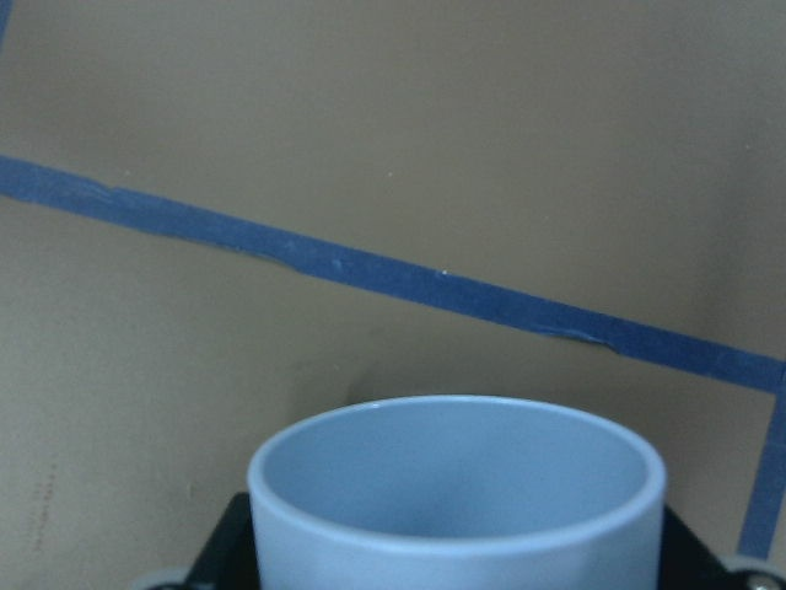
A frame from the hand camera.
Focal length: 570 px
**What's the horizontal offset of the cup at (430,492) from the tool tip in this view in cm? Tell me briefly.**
Best guess: 0.3 cm left.

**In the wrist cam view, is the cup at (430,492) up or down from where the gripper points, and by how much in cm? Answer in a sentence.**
Shift 0.8 cm up to line up.

